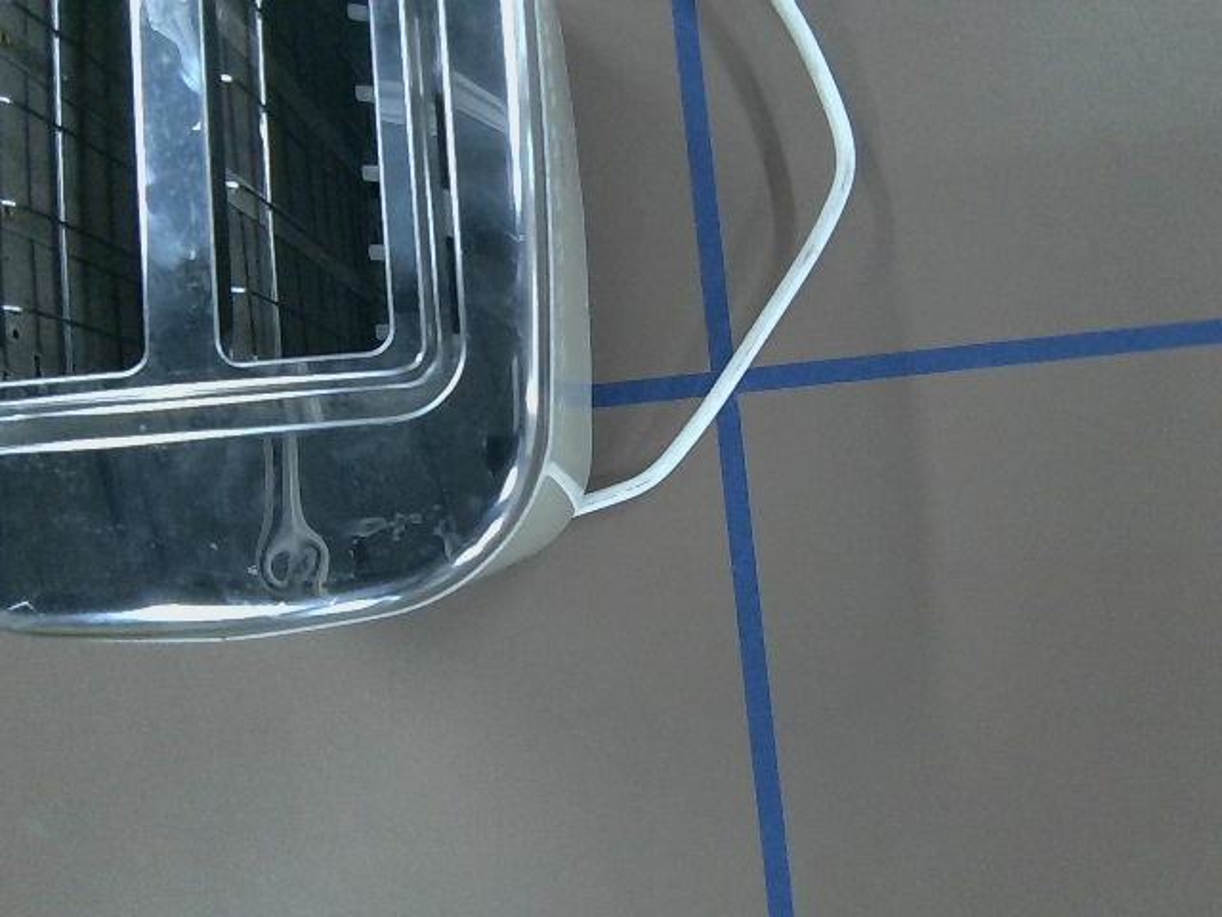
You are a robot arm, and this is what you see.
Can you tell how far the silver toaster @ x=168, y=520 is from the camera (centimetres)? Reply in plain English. Measured from the camera, the silver toaster @ x=168, y=520 is 18.4 centimetres away.
